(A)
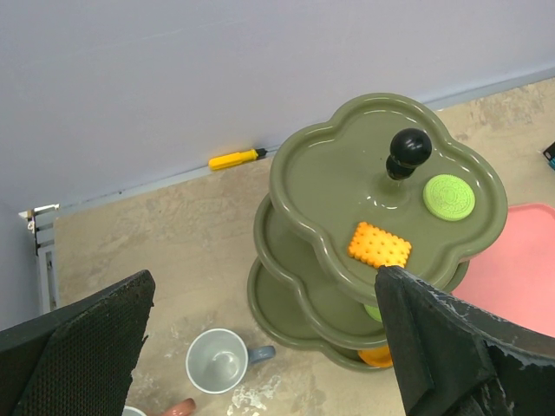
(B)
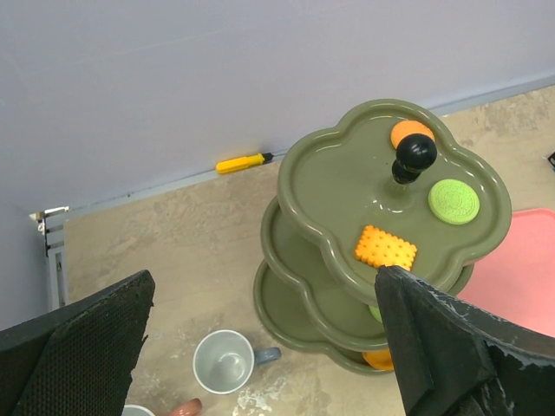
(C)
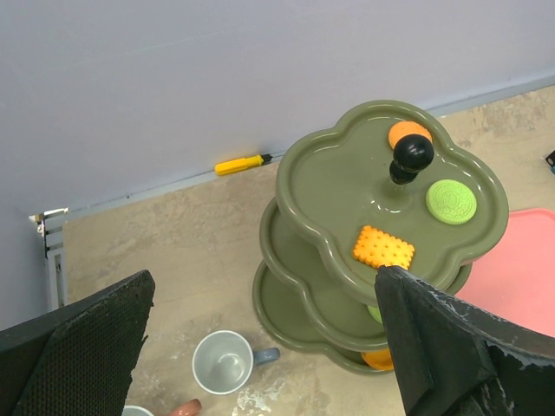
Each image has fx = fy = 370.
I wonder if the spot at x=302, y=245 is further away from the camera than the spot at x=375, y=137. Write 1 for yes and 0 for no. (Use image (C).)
1
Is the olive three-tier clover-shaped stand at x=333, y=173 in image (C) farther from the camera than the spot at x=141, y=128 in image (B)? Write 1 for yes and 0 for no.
0
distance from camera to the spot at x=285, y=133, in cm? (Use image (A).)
65.4 centimeters
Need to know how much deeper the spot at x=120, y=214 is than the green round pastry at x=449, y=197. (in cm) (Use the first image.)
27.4 centimeters
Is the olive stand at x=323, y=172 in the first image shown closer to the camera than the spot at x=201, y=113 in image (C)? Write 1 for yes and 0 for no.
1
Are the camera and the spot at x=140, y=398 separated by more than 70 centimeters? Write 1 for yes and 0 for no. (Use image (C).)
0
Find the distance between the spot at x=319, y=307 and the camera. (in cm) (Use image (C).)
40.0 centimeters
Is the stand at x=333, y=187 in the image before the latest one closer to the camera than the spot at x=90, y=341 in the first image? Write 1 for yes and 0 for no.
0
